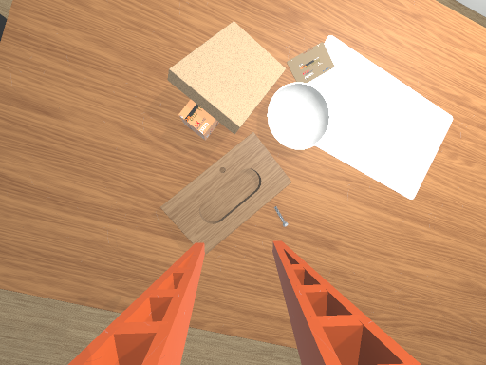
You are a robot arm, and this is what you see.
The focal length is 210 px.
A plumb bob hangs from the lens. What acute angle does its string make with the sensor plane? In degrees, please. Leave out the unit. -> 81
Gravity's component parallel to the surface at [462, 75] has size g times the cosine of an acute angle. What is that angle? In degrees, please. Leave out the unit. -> 90
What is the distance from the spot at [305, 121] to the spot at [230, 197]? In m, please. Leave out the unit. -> 0.212
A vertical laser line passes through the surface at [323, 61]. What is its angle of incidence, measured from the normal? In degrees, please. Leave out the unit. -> 0
